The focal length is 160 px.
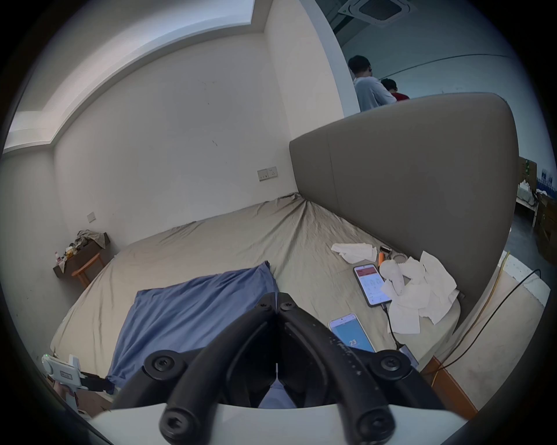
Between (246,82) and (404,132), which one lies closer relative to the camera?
(404,132)

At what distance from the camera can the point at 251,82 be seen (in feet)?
3.708

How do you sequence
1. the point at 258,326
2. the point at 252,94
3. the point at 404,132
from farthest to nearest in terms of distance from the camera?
the point at 252,94 > the point at 404,132 > the point at 258,326

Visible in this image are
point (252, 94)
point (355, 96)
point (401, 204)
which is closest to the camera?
point (401, 204)

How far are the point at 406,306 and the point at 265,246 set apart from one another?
611 millimetres

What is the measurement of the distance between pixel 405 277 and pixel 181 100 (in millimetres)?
1928

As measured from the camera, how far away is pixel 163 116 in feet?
3.475

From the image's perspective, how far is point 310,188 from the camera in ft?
3.849

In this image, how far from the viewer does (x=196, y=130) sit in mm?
1191

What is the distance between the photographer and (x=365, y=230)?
2.188ft

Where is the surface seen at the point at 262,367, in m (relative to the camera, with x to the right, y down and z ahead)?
(-0.009, 0.079, 0.067)

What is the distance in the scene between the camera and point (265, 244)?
78.6 cm

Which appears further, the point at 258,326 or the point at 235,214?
the point at 235,214

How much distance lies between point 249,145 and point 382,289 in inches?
55.60

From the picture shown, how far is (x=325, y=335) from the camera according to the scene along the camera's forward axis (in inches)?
2.33

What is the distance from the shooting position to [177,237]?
117.0 cm

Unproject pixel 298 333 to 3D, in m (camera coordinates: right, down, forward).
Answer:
(0.009, 0.051, 0.065)

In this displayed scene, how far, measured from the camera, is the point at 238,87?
1.126 meters

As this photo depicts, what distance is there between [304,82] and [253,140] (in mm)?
682

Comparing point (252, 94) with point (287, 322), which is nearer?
point (287, 322)

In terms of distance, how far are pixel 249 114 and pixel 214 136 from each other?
0.369 m

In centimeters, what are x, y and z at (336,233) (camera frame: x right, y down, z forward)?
(26.6, 5.0, 72.9)

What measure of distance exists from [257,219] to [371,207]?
0.757 m
